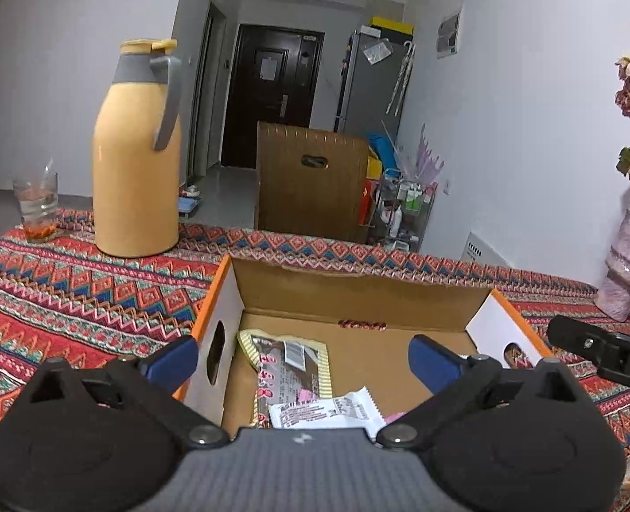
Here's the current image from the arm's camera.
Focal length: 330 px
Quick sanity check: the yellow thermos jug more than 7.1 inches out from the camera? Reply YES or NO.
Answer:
YES.
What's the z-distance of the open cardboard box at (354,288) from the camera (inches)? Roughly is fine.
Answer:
Roughly 14 inches.
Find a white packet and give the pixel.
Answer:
(327,410)
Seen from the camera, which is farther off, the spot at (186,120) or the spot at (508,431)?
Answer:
The spot at (186,120).
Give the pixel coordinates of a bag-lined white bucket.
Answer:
Not visible.
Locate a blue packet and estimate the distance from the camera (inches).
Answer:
No blue packet in this image.
